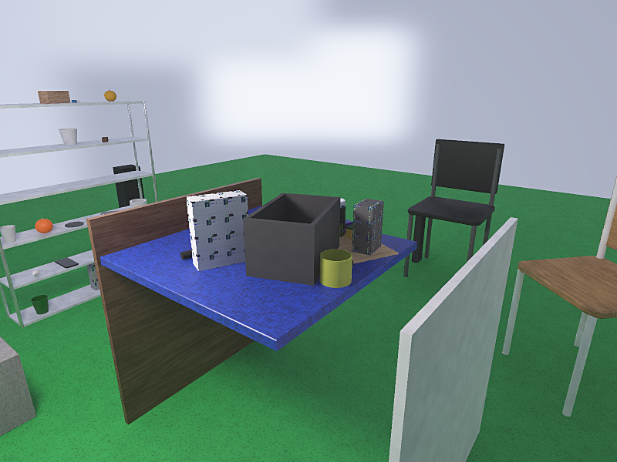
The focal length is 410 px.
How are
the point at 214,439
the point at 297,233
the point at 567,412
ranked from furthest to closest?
the point at 567,412, the point at 214,439, the point at 297,233

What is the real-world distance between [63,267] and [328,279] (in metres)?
1.84

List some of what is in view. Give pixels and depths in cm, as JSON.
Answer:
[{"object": "box", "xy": [367, 225], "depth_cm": 126.8}, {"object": "mug", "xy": [335, 269], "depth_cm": 106.8}]

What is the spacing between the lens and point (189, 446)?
1.41 meters

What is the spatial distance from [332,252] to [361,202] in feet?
0.80

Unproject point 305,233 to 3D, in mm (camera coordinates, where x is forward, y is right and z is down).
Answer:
(1055, -7, 7)

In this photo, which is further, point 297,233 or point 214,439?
point 214,439

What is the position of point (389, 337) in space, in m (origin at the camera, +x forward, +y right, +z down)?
(2.025, 0.405, 0.531)

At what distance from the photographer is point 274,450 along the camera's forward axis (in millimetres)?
1396

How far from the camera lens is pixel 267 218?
1224 millimetres

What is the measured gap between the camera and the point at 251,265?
113.6 cm

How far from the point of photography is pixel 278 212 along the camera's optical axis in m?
1.31

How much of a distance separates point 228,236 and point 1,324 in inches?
68.37

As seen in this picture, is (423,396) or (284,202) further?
(284,202)

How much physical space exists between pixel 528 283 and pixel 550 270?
993mm

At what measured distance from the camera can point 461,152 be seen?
2.62 metres

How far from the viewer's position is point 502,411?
5.133 feet

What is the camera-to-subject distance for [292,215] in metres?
1.37
